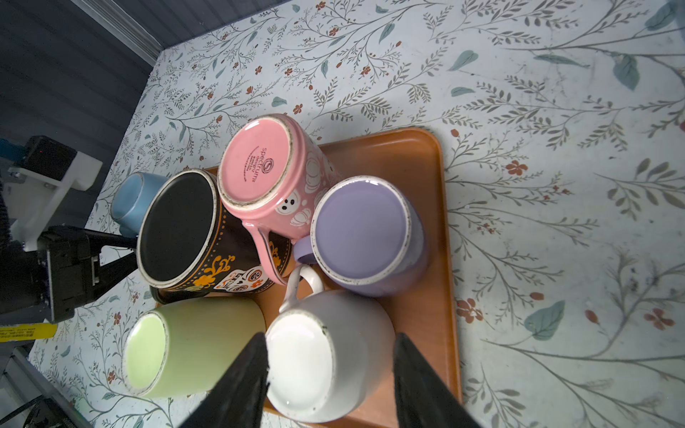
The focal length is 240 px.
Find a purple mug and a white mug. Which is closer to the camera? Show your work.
Purple mug: at (365, 243), depth ≈ 16.3 cm
White mug: at (331, 332), depth ≈ 14.0 cm
Depths: 14.0 < 16.3
Closer to the camera: white mug
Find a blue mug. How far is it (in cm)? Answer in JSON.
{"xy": [136, 192], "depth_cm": 27.5}
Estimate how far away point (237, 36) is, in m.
0.494
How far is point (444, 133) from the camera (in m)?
0.253
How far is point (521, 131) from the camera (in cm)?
22.3
